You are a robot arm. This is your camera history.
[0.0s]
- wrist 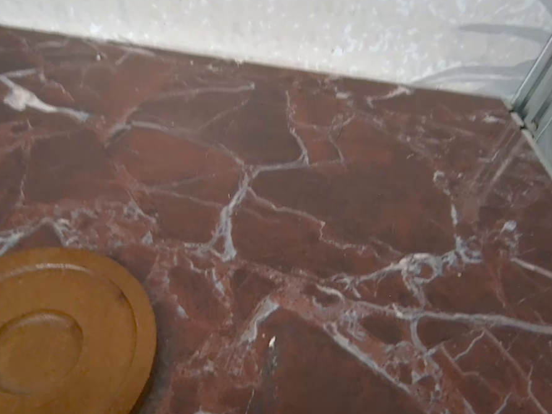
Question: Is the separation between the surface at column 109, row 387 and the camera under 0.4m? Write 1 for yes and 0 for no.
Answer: 1

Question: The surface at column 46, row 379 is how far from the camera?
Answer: About 0.180m.

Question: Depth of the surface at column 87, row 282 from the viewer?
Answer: 0.212m, roughly.

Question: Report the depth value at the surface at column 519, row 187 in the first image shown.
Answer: Somewhere near 0.346m.

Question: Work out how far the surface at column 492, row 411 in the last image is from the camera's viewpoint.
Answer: Depth: 0.210m.

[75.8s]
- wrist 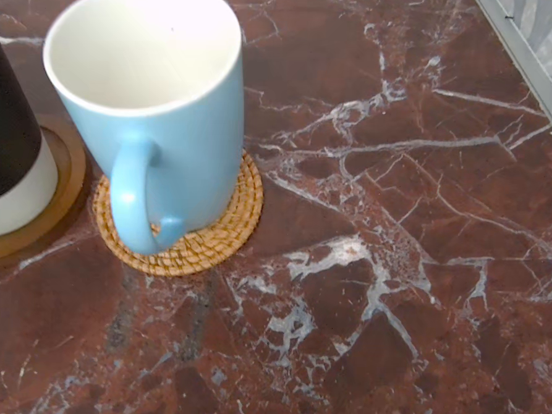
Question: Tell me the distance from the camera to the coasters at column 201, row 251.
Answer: It's 0.249m away.

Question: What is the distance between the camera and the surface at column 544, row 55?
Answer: It's about 0.420m away.

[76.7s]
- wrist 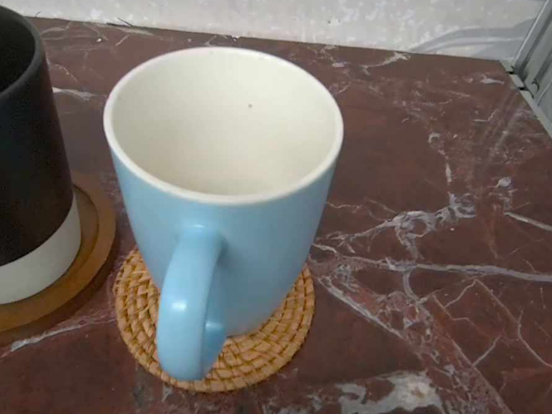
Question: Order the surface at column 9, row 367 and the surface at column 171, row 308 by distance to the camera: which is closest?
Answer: The surface at column 171, row 308, I think.

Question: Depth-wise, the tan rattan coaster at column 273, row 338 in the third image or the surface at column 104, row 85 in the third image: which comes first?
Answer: The tan rattan coaster at column 273, row 338 in the third image, I think.

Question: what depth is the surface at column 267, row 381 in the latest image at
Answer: It's about 0.199m away.

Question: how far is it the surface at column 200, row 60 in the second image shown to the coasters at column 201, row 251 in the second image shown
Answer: 0.099m

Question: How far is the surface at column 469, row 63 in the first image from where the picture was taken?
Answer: The depth is 0.467m.

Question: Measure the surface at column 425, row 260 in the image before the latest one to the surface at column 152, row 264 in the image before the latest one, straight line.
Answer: ~0.164m

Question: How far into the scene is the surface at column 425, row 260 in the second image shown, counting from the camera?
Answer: The camera is 0.254m from the surface at column 425, row 260 in the second image shown.

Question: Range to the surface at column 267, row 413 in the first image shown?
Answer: Estimated at 0.190m.

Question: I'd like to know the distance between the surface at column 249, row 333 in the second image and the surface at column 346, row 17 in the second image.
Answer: About 0.279m.

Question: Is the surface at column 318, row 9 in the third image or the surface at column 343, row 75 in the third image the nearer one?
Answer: The surface at column 343, row 75 in the third image, I think.

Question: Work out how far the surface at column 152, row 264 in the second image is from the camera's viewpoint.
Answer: The camera is 0.244m from the surface at column 152, row 264 in the second image.

